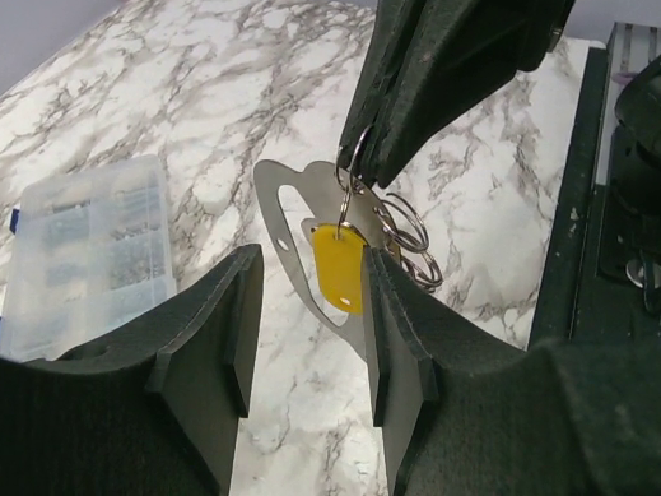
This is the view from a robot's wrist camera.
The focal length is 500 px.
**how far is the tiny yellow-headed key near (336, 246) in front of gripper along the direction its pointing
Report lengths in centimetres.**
1.7 cm.

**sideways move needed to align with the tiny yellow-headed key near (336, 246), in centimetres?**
0.8 cm to the right.

